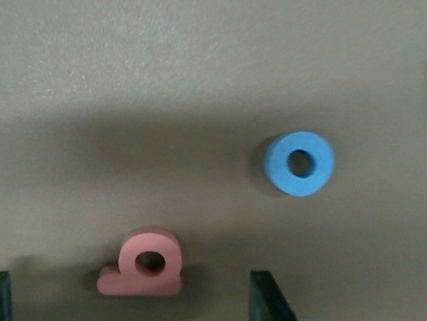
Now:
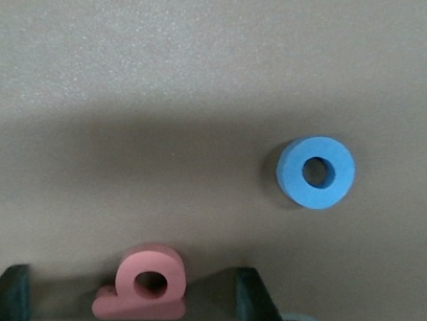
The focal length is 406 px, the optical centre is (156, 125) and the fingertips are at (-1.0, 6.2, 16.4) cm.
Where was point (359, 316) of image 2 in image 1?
[341, 294]
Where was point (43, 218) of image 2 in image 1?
[52, 203]
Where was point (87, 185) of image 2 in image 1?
[92, 174]
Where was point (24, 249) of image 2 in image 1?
[34, 232]
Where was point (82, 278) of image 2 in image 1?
[88, 258]
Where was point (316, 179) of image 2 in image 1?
[299, 169]
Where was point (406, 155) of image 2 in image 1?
[379, 148]
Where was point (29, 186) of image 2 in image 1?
[40, 174]
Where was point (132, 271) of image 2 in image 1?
[133, 252]
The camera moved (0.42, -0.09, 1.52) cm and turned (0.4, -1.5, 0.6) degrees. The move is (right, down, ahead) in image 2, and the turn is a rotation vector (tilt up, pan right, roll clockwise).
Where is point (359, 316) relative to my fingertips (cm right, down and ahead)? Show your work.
Match in image 1: (341, 294)
Lens distortion: small
Without the rotation = (341, 294) rotated by (-0.4, 1.5, -0.6) degrees = (356, 297)
Disparity in y = 297 - 316 = -19 px
Pixels from centre = 297 - 125 = 172 px
Depth = (focal length · move down - pixels from centre · move ahead) / disparity = (406 · (-0.09) - 172 · 1.52) / (-19) = (-36.54 - 261.44) / (-19) = -297.98 / (-19) = 15.7 cm
Right of the camera = (x - centre x) · depth / focal length = (359 - 156) · 15.7 / 406 = 7.8 cm
Down from the camera = (y - centre y) · depth / focal length = (316 - 125) · 15.7 / 406 = 7.4 cm
From the fingertips = (right, down, depth) - fingertips = (7.8, 7.4, 15.7) - (-1.0, 6.2, 16.4) = (8.8, 1.2, -0.7) cm
Between the fingers? no
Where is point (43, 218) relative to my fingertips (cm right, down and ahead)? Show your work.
Match in image 1: (52, 203)
Lens distortion: small
Without the rotation = (52, 203) rotated by (-0.4, 1.5, -0.6) degrees = (64, 206)
Disparity in x = 64 - 43 = 21 px
Pixels from centre = 64 - 156 = -92 px
Depth = (focal length · move right - pixels from centre · move ahead) / disparity = (406 · 0.42 - (-92) · 1.52) / 21 = (170.52 - (-139.84)) / 21 = 310.36 / 21 = 14.8 cm
Right of the camera = (x - centre x) · depth / focal length = (43 - 156) · 14.8 / 406 = -4.1 cm
Down from the camera = (y - centre y) · depth / focal length = (218 - 125) · 14.8 / 406 = 3.4 cm
From the fingertips = (right, down, depth) - fingertips = (-4.1, 3.4, 14.8) - (-1.0, 6.2, 16.4) = (-3.1, -2.8, -1.6) cm
Between the fingers? no
